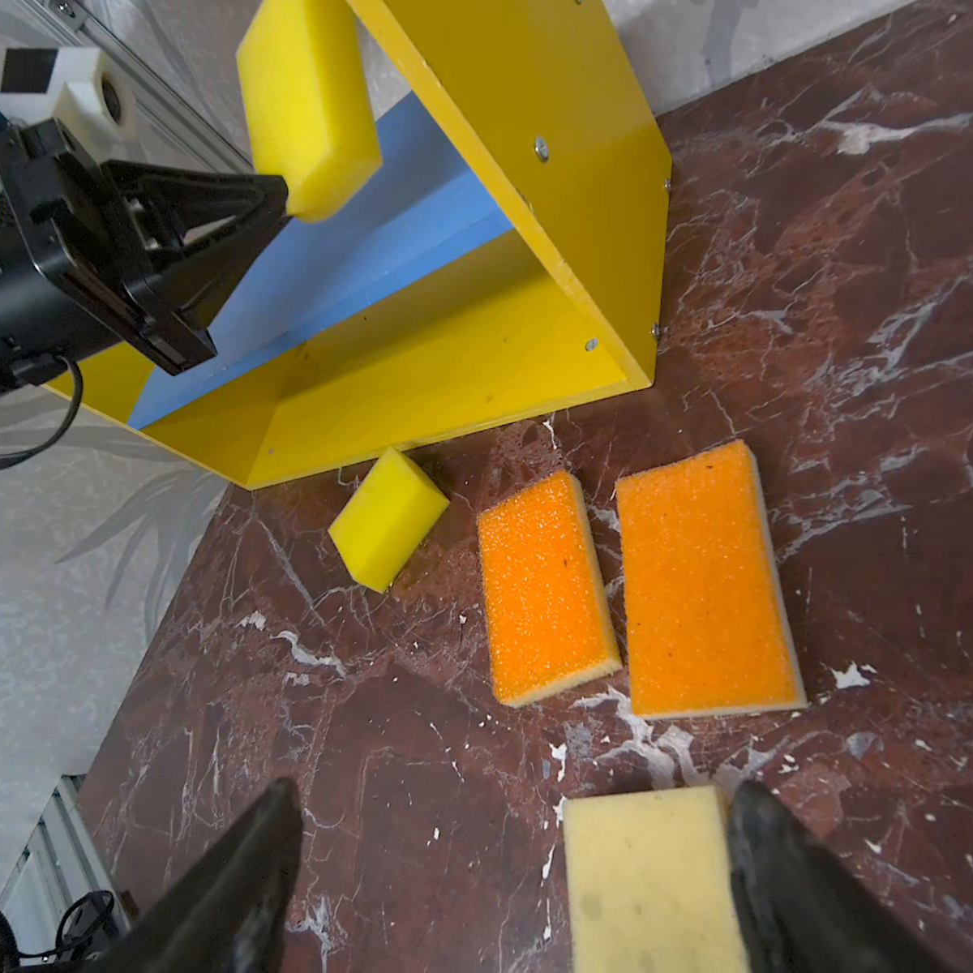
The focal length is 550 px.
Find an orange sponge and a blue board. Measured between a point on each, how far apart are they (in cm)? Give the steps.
Orange sponge: pixel (709, 640), depth ≈ 23.9 cm
Blue board: pixel (422, 214), depth ≈ 30.3 cm
Gap across the image ≈ 24.4 cm
Depth gap = 30.3 − 23.9 = 6.4 cm
Distance = √(gap across the image² + depth gap²) = √(24.4² + 6.4²) = 25.2 cm
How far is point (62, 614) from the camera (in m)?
0.643
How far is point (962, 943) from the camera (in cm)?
17.3
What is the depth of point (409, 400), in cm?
49.3
